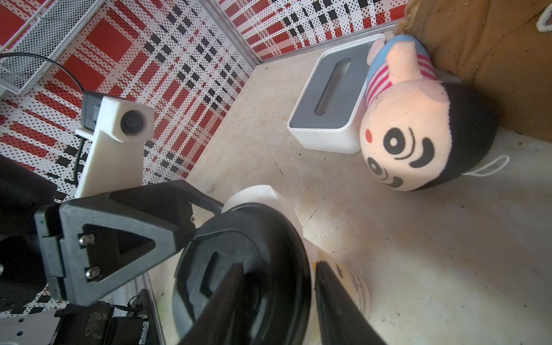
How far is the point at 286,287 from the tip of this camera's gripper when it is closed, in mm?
7

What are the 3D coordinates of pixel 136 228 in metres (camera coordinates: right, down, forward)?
(-0.088, 0.035, 0.121)

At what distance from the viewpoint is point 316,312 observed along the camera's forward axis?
3.96 inches

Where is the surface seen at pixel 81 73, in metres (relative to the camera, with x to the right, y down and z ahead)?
(-0.500, -0.227, 0.491)

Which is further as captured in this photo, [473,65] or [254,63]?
[254,63]

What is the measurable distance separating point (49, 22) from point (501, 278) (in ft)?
2.791

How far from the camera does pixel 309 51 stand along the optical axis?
531 millimetres

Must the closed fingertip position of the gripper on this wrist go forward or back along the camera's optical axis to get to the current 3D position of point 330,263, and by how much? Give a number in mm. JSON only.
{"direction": "forward", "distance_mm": 50}

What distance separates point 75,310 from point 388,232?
50.3cm

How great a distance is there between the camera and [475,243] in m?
0.184

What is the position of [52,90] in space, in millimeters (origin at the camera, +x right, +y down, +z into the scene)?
(-556, -182, 475)

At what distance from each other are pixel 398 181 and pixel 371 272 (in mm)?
102

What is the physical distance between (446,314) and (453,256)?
49 mm

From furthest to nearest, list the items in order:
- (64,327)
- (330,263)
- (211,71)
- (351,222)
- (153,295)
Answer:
(211,71)
(153,295)
(64,327)
(351,222)
(330,263)

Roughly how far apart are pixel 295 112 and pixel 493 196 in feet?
0.858

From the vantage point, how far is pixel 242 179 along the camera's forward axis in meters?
0.441

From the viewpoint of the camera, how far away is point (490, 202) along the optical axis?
0.191 metres

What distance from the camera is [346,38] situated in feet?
1.550

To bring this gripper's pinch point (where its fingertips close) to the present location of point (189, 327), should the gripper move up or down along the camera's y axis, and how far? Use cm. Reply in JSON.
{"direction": "down", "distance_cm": 2.2}

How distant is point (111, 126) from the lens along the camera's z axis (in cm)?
14.3

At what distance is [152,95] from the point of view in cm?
59.5

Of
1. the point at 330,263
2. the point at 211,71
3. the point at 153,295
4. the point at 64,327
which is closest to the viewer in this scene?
the point at 330,263

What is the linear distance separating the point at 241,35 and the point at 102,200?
74.1 centimetres

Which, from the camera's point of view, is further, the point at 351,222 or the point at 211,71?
the point at 211,71

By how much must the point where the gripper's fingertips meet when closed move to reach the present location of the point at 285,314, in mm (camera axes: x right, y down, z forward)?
(3, 9, -10)

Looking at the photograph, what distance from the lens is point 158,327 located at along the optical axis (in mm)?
386
